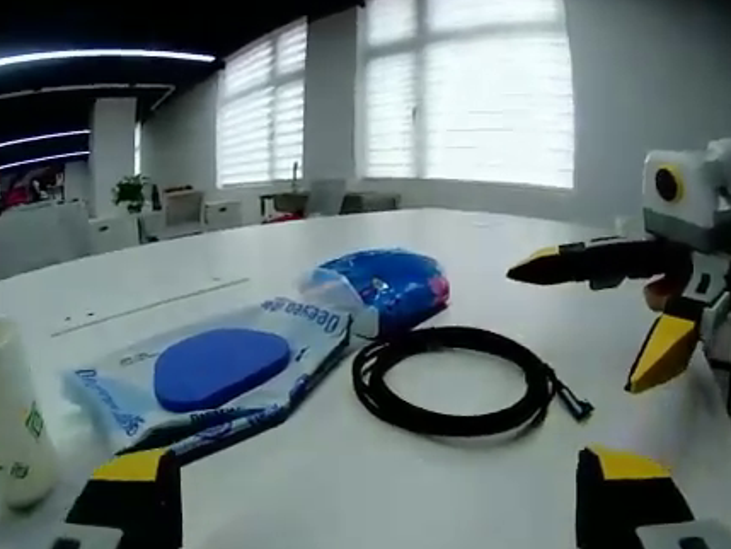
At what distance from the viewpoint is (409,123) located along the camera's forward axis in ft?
8.19

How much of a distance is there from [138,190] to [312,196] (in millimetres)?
1789

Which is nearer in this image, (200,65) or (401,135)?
(401,135)

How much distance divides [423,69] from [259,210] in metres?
2.00

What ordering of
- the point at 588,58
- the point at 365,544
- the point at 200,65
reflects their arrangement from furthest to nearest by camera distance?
the point at 200,65
the point at 588,58
the point at 365,544

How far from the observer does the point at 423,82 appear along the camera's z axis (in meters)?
2.36

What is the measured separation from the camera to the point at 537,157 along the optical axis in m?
1.97

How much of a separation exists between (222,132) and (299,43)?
5.140ft

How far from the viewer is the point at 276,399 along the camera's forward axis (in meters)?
0.21

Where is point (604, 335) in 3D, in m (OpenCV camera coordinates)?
(0.242, 0.060, 0.305)

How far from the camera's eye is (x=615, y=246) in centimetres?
22.1

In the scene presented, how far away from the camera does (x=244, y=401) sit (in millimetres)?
205

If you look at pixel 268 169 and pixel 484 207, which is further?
pixel 268 169

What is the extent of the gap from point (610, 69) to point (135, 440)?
2.43 metres

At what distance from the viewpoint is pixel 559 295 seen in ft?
1.43

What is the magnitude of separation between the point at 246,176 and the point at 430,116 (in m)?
2.29

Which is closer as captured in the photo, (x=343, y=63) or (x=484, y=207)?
(x=484, y=207)

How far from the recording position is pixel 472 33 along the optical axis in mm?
2029

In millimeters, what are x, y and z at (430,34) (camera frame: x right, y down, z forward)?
(451, -1798, 2233)

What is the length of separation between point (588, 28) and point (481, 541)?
2497 millimetres

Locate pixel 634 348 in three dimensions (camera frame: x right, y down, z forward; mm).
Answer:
(256, 69, 269)

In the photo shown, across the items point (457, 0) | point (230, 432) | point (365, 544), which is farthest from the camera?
point (457, 0)

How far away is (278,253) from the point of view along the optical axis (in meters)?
0.71
